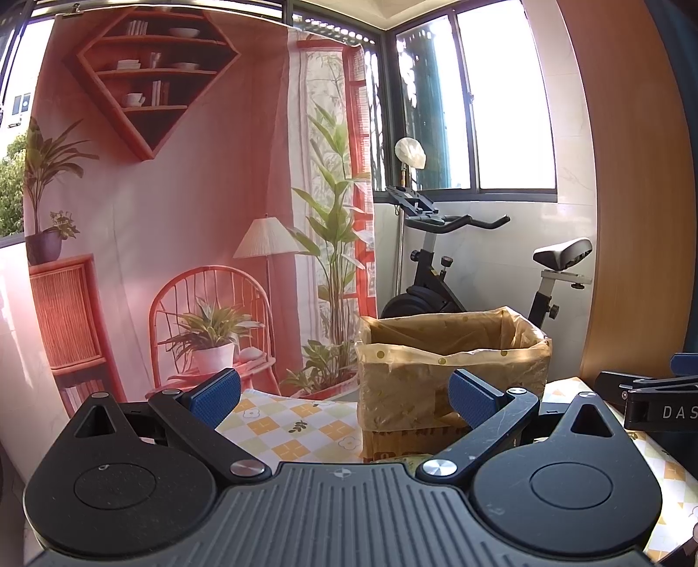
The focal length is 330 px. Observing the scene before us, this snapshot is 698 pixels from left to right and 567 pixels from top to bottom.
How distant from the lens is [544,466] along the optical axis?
53 millimetres

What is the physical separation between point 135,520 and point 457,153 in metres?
1.973

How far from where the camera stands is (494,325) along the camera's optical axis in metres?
0.605

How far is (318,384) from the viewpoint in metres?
1.244

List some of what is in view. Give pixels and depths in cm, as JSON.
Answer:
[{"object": "counter", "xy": [283, 419], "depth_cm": 67.7}]

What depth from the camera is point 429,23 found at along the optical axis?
151.2 cm

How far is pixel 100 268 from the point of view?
2.271 ft

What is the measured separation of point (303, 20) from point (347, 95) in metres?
0.855

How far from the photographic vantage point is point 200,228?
87.0cm

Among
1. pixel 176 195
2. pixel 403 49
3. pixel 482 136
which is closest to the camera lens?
pixel 176 195

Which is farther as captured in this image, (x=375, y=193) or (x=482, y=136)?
(x=375, y=193)

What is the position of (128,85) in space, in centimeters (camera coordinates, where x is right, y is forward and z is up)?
(-61.4, 63.0, 59.9)

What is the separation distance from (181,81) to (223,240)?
1.723ft

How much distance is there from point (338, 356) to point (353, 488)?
1.259 m

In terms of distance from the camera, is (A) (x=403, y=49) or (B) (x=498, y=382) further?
(A) (x=403, y=49)

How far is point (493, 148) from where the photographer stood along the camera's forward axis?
1.481 meters

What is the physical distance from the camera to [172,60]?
688 mm

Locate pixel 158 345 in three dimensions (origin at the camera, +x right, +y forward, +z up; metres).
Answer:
(-0.542, 0.838, -0.147)
